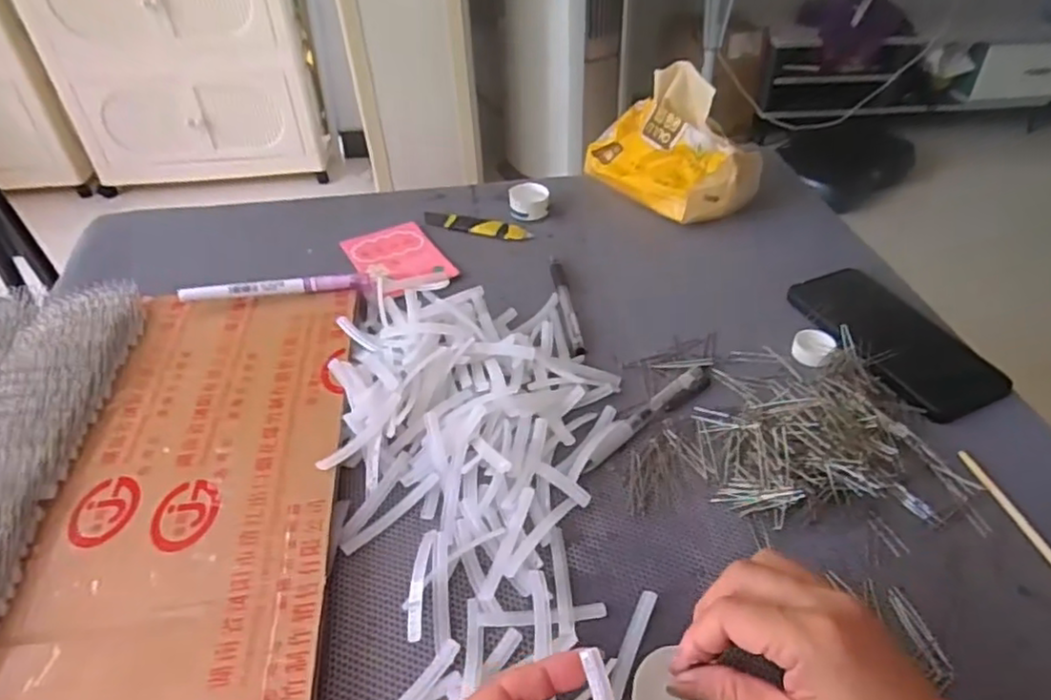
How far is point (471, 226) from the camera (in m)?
0.613
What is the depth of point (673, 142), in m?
0.590
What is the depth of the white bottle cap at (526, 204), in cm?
63.8
